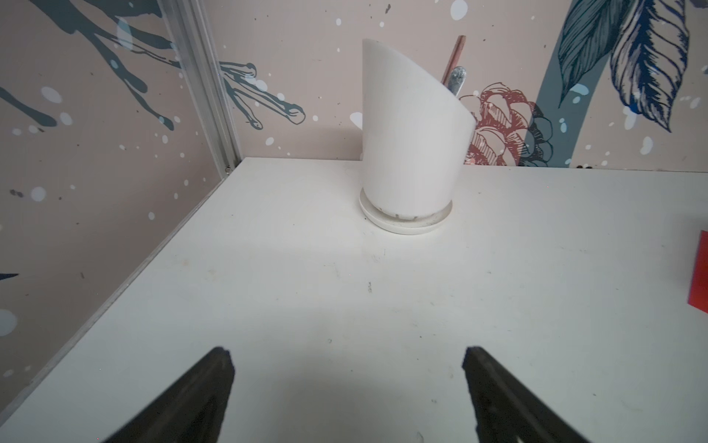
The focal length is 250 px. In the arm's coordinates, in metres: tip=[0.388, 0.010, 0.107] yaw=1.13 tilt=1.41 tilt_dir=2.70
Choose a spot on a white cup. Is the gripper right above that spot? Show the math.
White cup: pixel (419, 125)
Where the gripper would land: (351, 440)
Offset right in the image ≈ 0.058 m
Offset up in the image ≈ 0.160 m
Image right, in the arm's axes = (cos(yaw), sin(yaw)) = (cos(1.13), sin(1.13)) = (0.427, 0.904)
Image up, in the arm's axes = (-sin(yaw), cos(yaw)) = (-0.904, 0.427)
Move = offset right × image right + offset up × image up = 0.058 × (0.427, 0.904) + 0.160 × (-0.904, 0.427) = (-0.120, 0.121) m
New position = tip + move = (0.388, 0.010) + (-0.120, 0.121) = (0.268, 0.131) m
Distance to move = √((-0.120)² + 0.121²) = 0.170 m
Lined up (within 0.02 m)? 0.170 ≥ 0.02, so no
